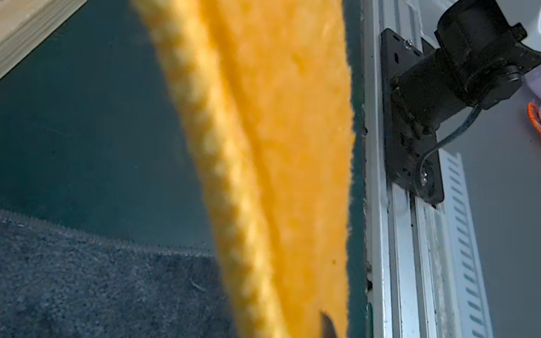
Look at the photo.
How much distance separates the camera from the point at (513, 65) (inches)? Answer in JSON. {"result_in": 16.0}
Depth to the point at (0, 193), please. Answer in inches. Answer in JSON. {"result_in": 9.9}
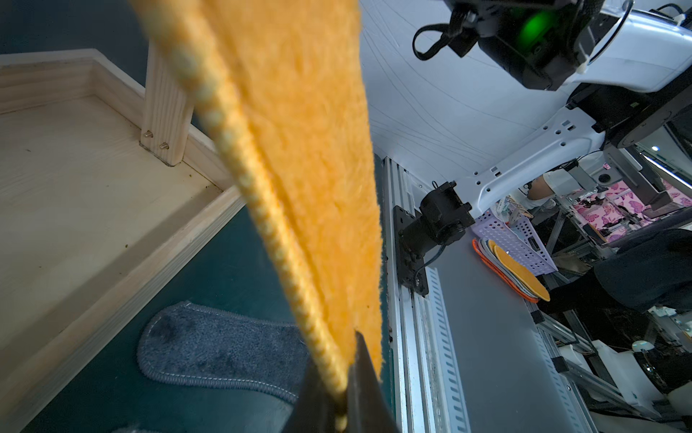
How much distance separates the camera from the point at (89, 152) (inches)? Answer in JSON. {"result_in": 10.5}
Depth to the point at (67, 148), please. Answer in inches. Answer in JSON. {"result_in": 10.1}
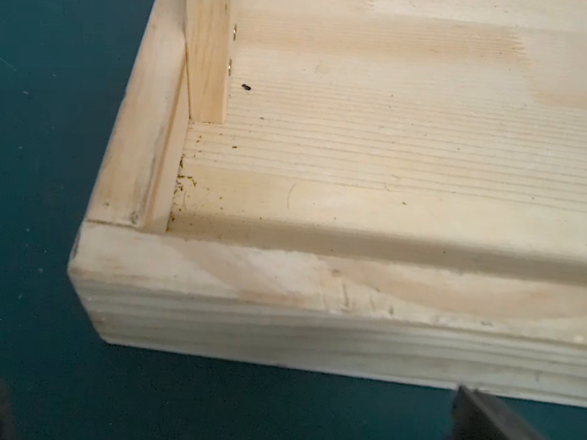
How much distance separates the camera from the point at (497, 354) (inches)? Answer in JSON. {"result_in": 5.5}
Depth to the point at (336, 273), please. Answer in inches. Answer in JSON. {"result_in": 5.0}
